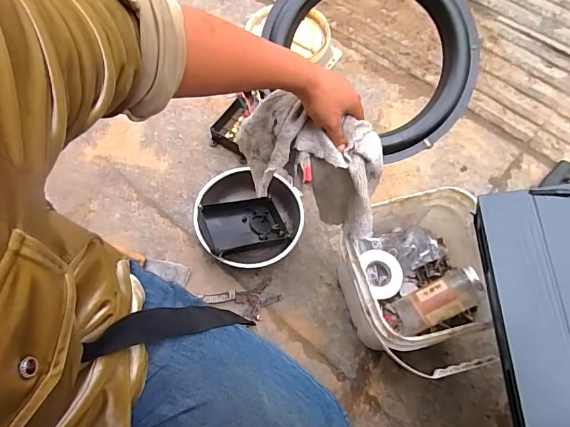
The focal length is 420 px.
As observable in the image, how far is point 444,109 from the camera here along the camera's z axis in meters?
0.569

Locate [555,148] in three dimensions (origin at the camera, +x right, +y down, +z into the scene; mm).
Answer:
(576, -139, 950)

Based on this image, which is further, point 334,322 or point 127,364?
point 334,322

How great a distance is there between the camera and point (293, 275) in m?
0.795

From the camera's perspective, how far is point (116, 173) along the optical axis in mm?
865

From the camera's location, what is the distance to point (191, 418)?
16.23 inches

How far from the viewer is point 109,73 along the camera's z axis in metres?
0.276

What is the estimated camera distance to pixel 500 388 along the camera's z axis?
0.731 meters

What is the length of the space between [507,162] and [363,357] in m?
0.523

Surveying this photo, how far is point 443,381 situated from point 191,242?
505 millimetres

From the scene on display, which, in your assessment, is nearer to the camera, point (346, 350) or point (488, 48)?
point (346, 350)

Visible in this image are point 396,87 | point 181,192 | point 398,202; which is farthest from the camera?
point 396,87

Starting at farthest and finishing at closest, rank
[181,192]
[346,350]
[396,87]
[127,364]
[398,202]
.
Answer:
[396,87] → [181,192] → [346,350] → [398,202] → [127,364]

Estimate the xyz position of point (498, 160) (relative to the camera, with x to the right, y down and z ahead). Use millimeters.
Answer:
(448, -112, 929)

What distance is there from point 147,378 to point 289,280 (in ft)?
1.333

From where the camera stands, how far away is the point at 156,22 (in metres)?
0.314

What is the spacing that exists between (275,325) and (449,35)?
526 mm

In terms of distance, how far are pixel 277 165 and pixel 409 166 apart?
0.450 m

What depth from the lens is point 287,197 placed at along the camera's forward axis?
0.811 meters

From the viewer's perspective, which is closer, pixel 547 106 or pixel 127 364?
pixel 127 364

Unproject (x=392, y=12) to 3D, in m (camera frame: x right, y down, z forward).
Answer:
(0.268, -0.504, 1.079)

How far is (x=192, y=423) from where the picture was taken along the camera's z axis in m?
0.412

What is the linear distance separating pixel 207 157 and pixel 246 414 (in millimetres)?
577
